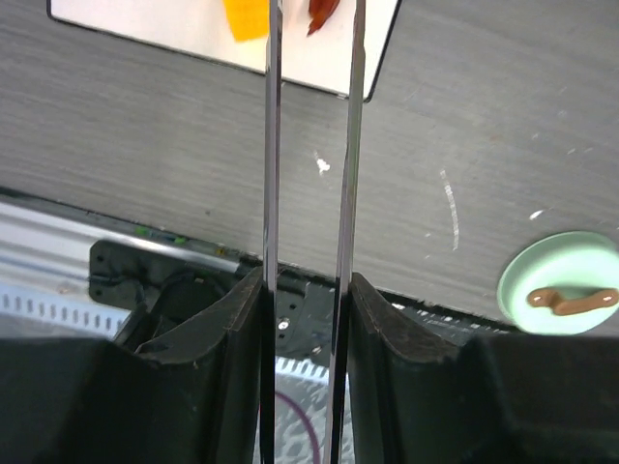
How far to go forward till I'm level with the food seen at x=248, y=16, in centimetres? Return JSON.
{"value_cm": 15.3}

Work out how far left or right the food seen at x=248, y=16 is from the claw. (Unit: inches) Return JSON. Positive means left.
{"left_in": 1.3}

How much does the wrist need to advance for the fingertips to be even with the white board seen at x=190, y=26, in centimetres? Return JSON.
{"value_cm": 17.5}

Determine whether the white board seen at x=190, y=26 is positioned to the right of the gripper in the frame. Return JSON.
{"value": false}

